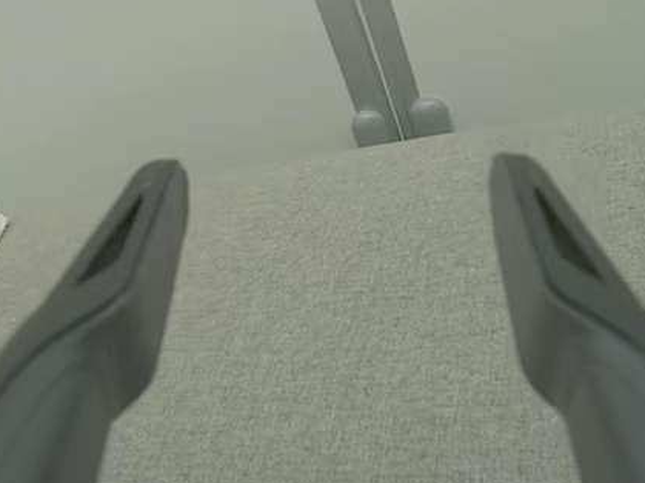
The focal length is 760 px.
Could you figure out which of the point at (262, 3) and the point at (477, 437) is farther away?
the point at (262, 3)

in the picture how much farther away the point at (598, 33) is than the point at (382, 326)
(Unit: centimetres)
38.3cm

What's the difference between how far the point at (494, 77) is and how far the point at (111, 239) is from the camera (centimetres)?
67.6cm

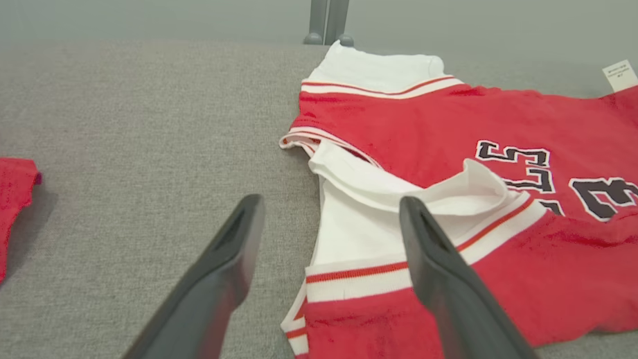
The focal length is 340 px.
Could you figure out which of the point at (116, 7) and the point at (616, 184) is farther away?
the point at (116, 7)

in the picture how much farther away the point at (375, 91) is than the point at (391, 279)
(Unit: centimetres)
13.4cm

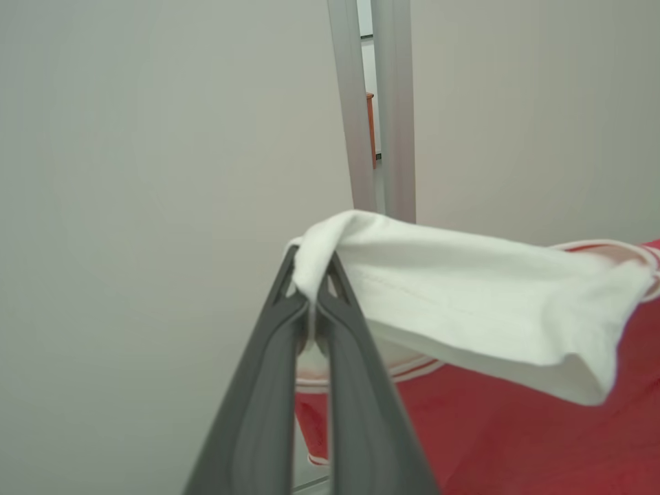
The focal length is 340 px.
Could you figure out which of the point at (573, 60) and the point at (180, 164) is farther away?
the point at (573, 60)

